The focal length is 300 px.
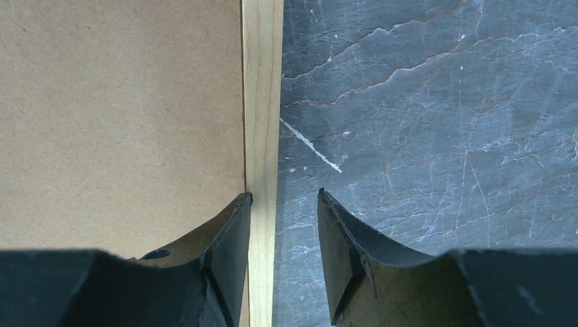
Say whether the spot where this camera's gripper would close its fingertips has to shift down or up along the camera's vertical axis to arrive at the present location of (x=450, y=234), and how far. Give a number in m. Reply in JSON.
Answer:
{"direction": "down", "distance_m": 0.032}

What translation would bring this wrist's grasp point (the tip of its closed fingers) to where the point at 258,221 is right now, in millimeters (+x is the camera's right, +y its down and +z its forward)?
(-14, 14, 11)

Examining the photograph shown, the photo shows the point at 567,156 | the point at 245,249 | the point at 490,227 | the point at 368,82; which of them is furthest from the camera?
the point at 490,227

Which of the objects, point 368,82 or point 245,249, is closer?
point 245,249

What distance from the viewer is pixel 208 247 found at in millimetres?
78

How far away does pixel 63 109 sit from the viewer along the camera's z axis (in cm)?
12.6

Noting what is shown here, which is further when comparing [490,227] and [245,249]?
[490,227]

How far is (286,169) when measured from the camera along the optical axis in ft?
0.533

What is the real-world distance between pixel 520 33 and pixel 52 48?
0.205 metres

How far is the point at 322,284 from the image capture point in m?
0.215

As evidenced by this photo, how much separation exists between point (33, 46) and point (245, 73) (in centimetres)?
8.1

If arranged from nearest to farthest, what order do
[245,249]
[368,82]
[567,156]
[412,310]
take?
[412,310]
[245,249]
[368,82]
[567,156]

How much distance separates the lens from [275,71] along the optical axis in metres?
0.123

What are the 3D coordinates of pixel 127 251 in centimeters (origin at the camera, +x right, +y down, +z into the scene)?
(-9.2, 5.0, 16.8)

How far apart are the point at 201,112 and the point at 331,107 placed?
6.3 cm

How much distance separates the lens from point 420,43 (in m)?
0.136

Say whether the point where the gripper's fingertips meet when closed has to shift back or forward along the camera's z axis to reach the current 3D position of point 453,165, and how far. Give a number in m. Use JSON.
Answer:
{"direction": "forward", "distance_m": 0.025}

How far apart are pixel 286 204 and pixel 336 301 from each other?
0.087 meters

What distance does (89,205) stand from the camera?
0.150 meters

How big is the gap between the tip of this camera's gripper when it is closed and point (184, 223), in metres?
0.060

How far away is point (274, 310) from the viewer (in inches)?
8.77

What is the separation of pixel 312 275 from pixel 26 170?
17.4 cm

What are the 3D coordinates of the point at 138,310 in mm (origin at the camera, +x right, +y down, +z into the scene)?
(-21, 21, 42)

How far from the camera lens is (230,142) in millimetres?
144

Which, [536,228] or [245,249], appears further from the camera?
[536,228]

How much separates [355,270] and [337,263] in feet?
0.073

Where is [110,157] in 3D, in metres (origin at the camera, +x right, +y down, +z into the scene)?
(-0.084, -0.003, 0.139)
